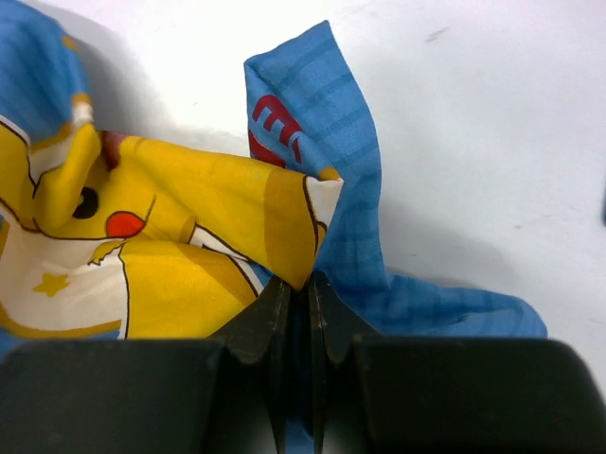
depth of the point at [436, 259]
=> About 217 mm.
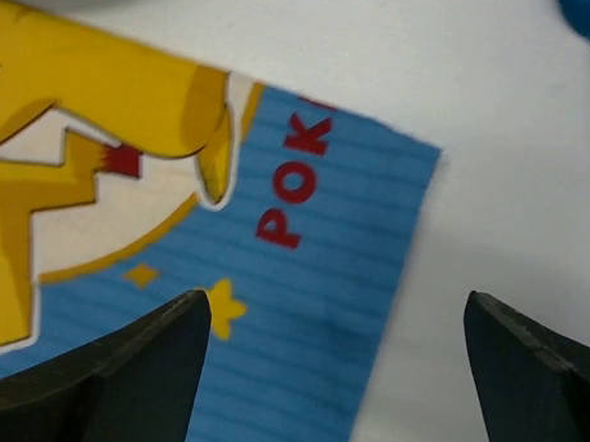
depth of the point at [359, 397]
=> About 225 mm.
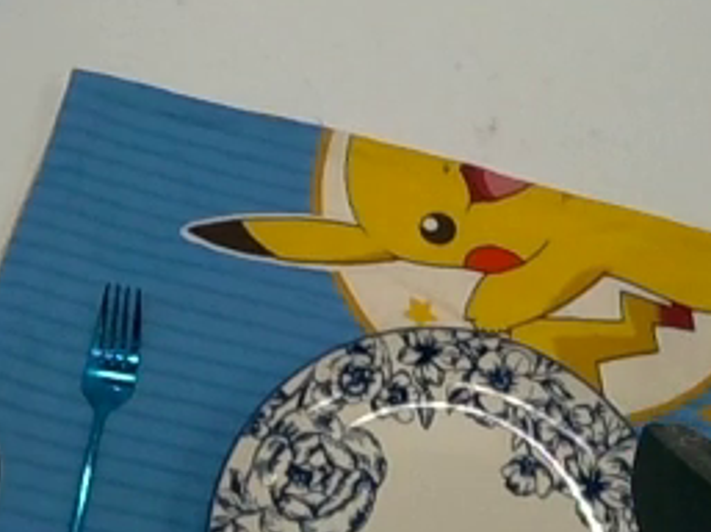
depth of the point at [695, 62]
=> About 636 mm.
